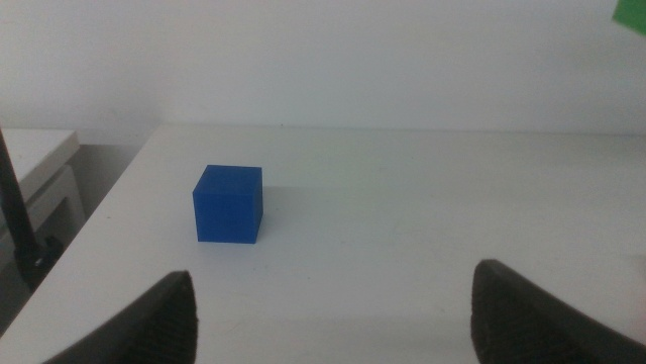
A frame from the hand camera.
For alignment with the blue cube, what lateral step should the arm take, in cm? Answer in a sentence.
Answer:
The left-right offset of the blue cube with respect to the end effector is 8.5 centimetres to the left.
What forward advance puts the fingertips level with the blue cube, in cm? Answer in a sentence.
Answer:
Looking down the gripper's axis, the fingertips are behind the blue cube by 25.5 centimetres.
